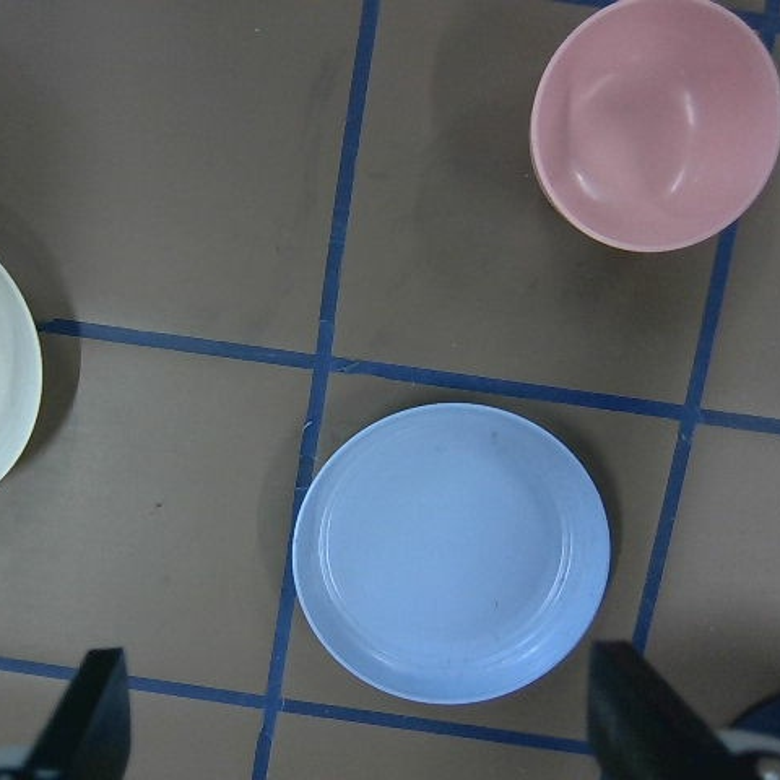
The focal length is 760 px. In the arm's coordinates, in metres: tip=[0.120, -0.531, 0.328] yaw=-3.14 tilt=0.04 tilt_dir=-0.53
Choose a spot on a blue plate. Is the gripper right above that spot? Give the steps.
Blue plate: at (452, 554)
Where the gripper would land: (337, 432)
Error right in the picture ≈ 0.075 m
Error up in the picture ≈ -0.083 m
Picture right, in the arm's axes = (cos(yaw), sin(yaw)) = (cos(-3.14), sin(-3.14)) = (-1.000, -0.002)
Picture up, in the arm's axes = (-sin(yaw), cos(yaw)) = (0.002, -1.000)
Move = error right × picture right + error up × picture up = 0.075 × (-1.000, -0.002) + (-0.083) × (0.002, -1.000) = (-0.075, 0.083) m
Target = tip + move = (0.120, -0.531) + (-0.075, 0.083) = (0.045, -0.448) m
Length of the move = √((-0.075)² + 0.083²) = 0.112 m
Lined up (within 0.02 m)? 0.112 ≥ 0.02, so no
